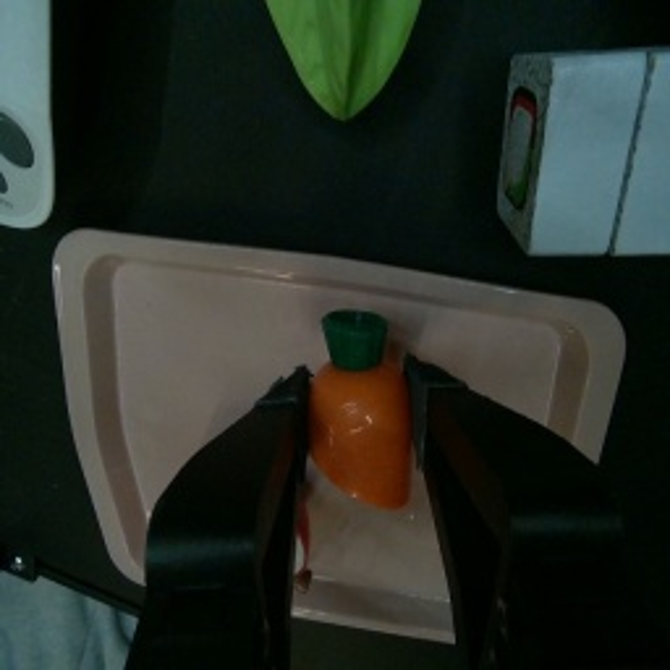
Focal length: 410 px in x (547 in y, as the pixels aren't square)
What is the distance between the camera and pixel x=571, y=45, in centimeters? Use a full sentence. Pixel x=571, y=45 sits 11.0 centimeters from the camera.
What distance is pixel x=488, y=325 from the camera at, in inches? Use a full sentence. The distance between the lens and pixel x=488, y=325 is 5.6 inches.
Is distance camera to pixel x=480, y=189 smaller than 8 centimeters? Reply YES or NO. NO
